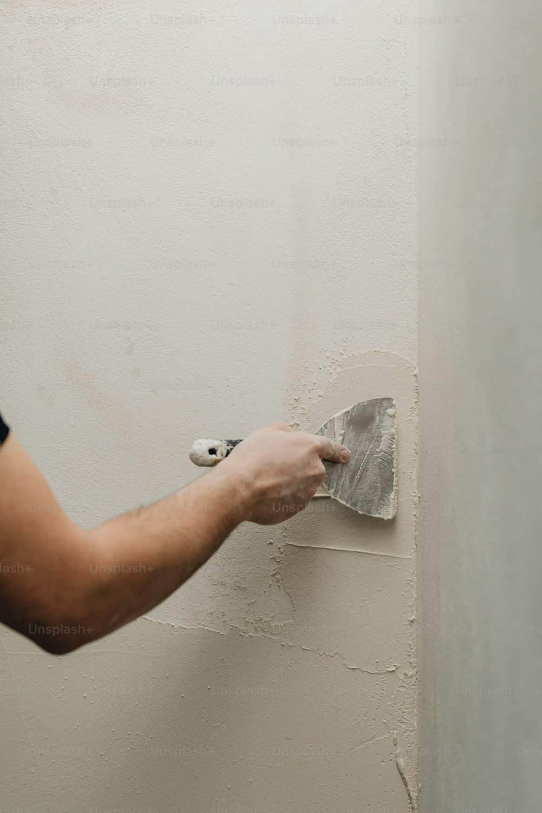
Prompt: What's the putty knife's width in mm?
Response: 98

Prompt: Estimate the actual length of the putty knife. Answer in mm.
Response: 205

Prompt: How far away does the putty knife sit from the point where this was shot in mm?
Response: 865

